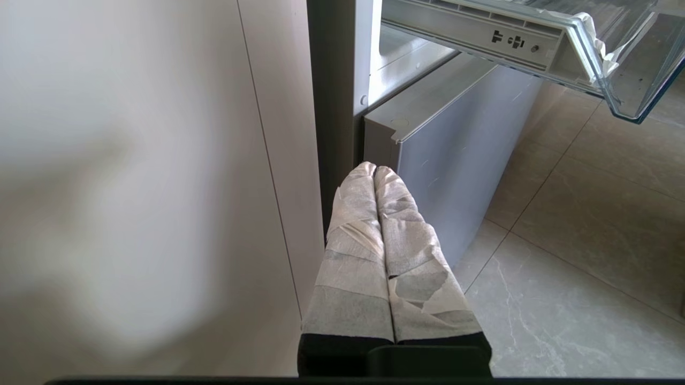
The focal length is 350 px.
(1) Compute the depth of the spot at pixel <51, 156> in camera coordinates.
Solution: Around 0.184 metres.
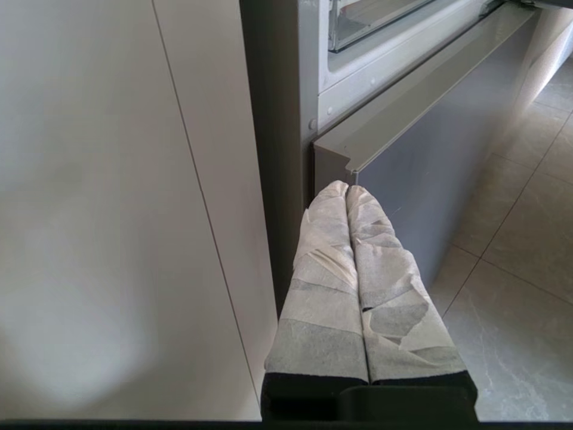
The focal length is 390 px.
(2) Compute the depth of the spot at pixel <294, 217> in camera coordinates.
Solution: Around 0.419 metres.
